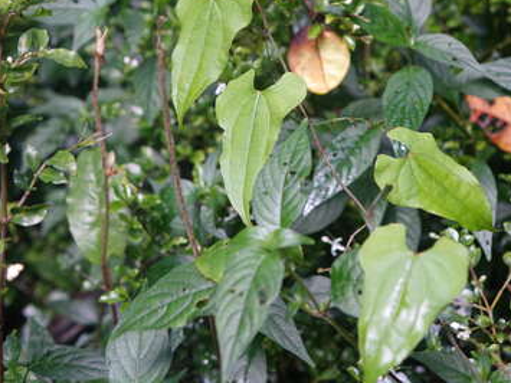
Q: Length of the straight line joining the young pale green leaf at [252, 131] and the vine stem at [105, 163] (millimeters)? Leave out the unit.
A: 146
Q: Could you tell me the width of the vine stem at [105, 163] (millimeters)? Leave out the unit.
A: 3
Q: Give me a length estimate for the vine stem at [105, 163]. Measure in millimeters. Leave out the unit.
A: 168
